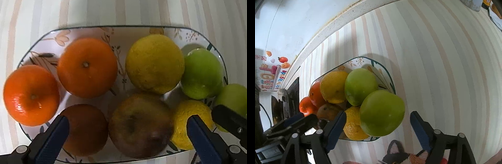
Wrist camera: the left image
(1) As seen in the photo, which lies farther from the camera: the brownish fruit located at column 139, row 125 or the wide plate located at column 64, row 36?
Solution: the wide plate
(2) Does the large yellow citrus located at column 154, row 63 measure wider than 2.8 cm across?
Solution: yes
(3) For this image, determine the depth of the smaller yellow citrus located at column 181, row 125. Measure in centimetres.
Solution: 15.1 cm
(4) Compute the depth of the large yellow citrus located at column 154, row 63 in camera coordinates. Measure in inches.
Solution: 5.5 in
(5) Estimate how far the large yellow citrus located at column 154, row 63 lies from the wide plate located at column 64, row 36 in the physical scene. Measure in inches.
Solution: 4.3 in
